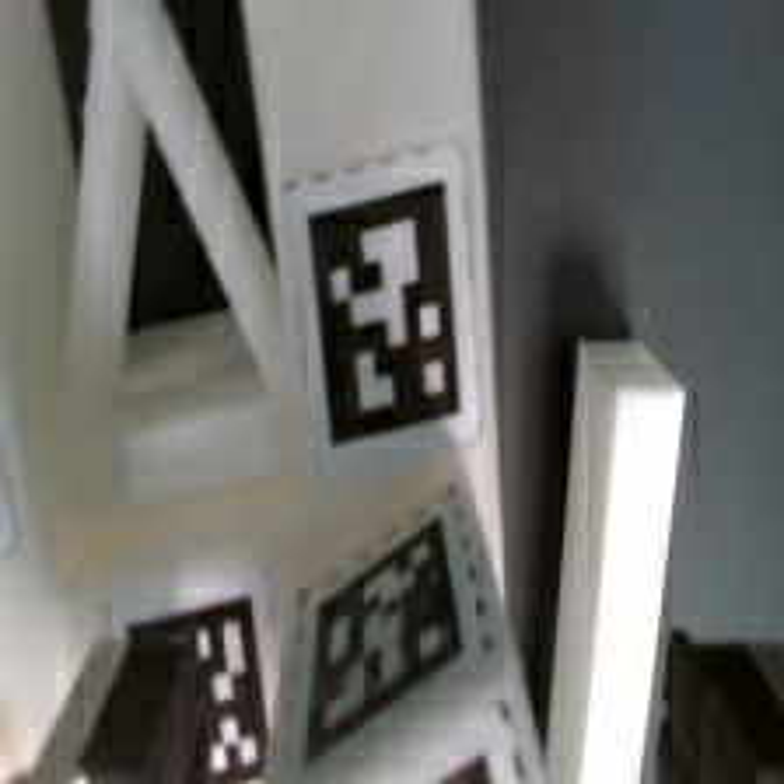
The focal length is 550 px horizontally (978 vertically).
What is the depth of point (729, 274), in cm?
18.7
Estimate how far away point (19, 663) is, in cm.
9.0
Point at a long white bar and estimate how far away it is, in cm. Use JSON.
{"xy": [628, 425], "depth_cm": 16.1}
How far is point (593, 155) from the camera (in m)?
0.18
